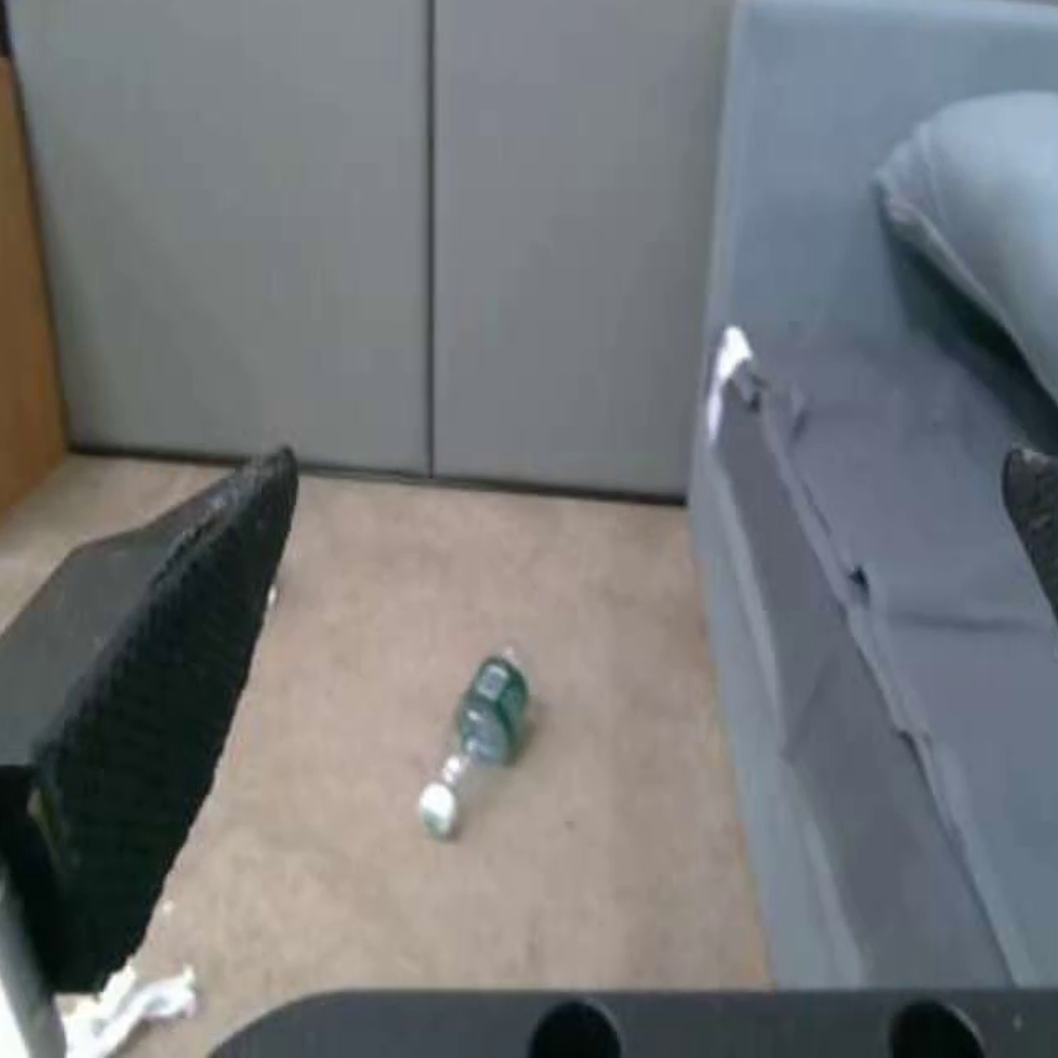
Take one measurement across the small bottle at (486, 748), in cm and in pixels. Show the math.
Real size: about 6.1 cm
Endpoints: (454, 736), (512, 759)
Apparent size = sqrt((512 - 454)^2 + (759 - 736)^2) = 62 px
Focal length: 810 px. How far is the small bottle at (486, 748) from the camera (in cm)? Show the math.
Distance = focal length * real size / apparent size = 810 * 6.1 / 62 = 79.7 cm
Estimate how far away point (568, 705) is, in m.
0.865
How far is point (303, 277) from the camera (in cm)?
116.8
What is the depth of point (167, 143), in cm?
111.3
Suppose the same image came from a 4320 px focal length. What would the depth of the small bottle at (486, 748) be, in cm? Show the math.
Distance = focal length * real size / apparent size = 4320 * 6.1 / 62 = 425.0 cm
